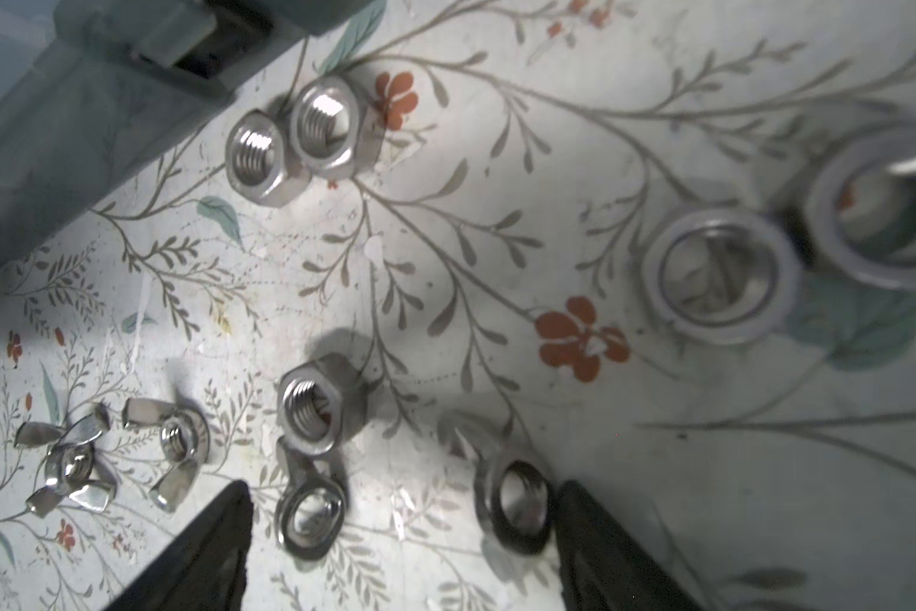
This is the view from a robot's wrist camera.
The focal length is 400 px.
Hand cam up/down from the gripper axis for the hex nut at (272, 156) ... up
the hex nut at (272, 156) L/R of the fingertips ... left
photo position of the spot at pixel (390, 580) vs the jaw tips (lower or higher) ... lower
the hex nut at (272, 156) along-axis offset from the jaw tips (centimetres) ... 6.3
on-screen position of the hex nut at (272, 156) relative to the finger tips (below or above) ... above
